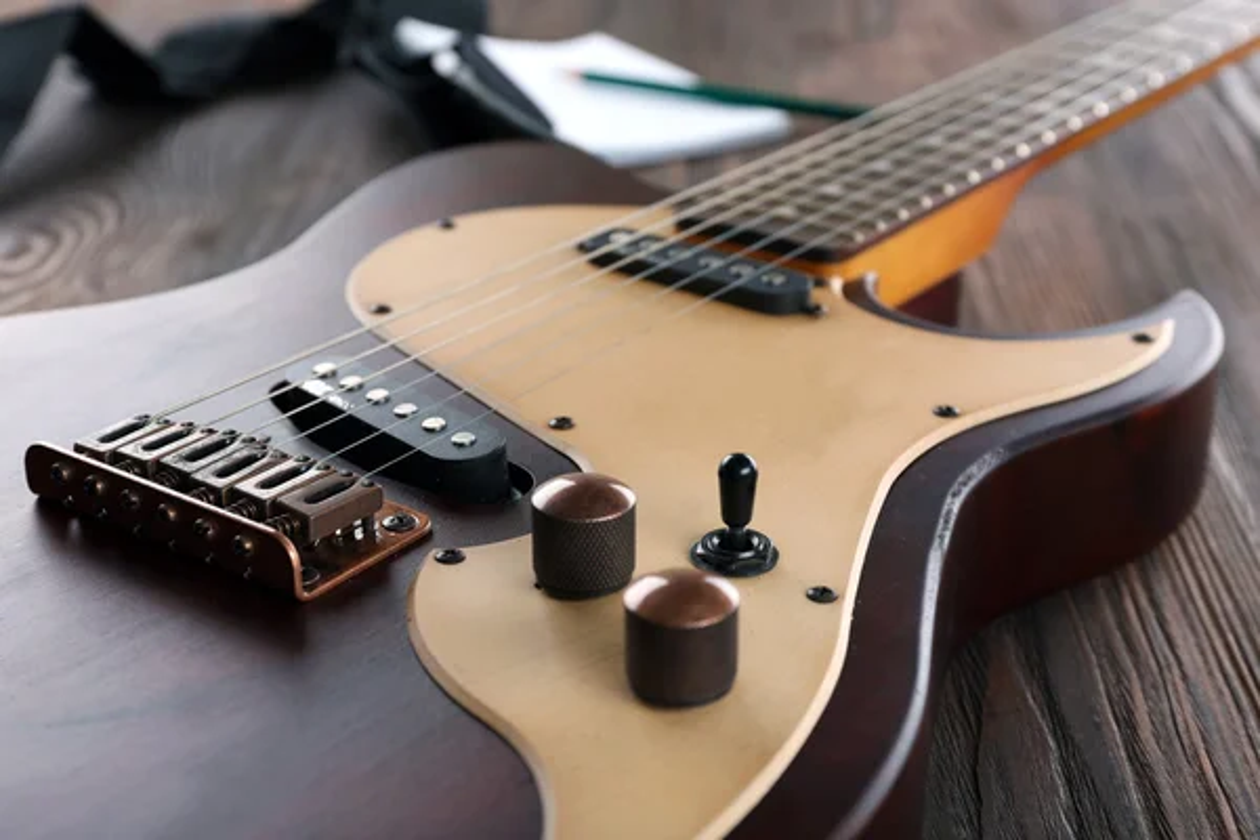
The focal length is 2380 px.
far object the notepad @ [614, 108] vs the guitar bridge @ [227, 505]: the notepad
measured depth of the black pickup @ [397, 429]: 53 cm
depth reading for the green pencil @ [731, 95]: 83 cm
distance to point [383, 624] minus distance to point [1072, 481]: -8 cm
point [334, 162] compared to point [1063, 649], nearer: point [1063, 649]
